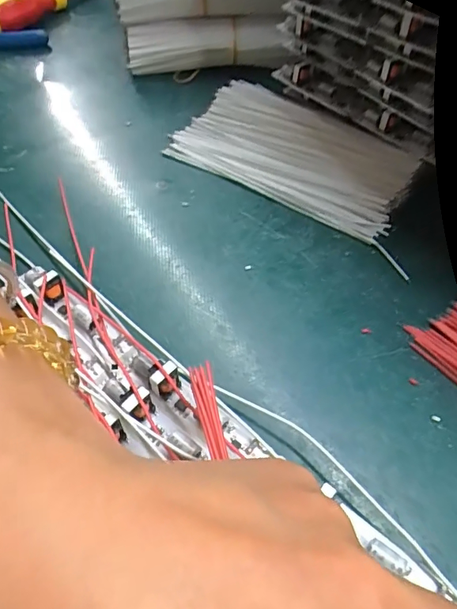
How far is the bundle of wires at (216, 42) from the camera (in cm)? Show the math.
Edge pixels: (127, 49), (283, 40)
Real size ≈ 10.8 cm
Apparent size = sqrt((283 - 127)^2 + (49 - 40)^2) = 156 px
Focal length ≈ 470 px
Distance from the camera = focal length * real size / apparent size = 470 * 10.8 / 156 = 32.5 cm
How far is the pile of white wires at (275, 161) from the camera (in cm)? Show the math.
Edge pixels: (175, 131), (389, 226)
Real size ≈ 13.9 cm
Apparent size = sqrt((389 - 175)^2 + (226 - 131)^2) = 234 px
Distance from the camera = focal length * real size / apparent size = 470 * 13.9 / 234 = 27.9 cm
